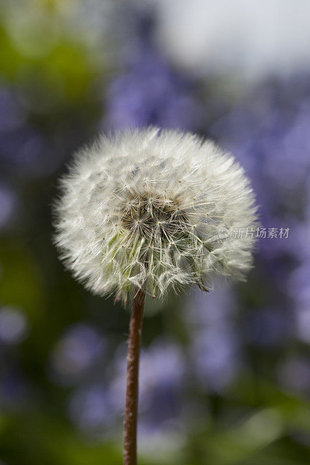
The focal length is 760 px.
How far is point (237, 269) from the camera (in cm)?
17.5
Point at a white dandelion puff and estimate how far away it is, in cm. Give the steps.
Pixel: (155, 213)
Opposite edges: (57, 218), (256, 209)
Apparent size = √((256 - 57)² + (218 - 209)²) = 199 px
Actual size ≈ 4.5 cm
Depth = focal length × actual size / apparent size = 760 × 4.5 / 199 = 17.2 cm
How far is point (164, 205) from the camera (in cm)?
17.1
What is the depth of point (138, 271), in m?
0.17
